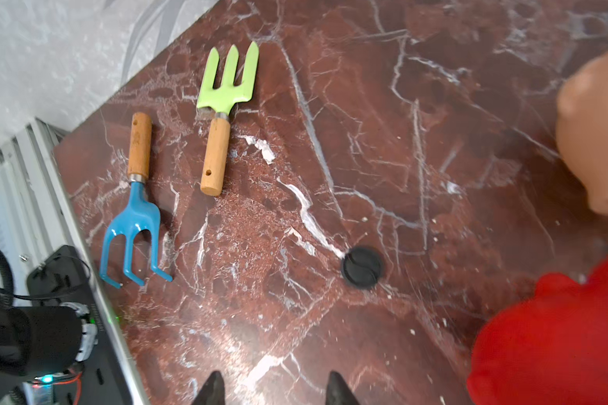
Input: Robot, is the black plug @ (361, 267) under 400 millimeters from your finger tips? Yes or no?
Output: yes
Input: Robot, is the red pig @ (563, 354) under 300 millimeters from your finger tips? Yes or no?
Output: yes
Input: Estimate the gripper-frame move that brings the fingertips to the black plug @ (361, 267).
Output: right by 78 millimeters, down by 44 millimeters, forward by 136 millimeters
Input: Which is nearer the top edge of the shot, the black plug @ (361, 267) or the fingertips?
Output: the black plug @ (361, 267)
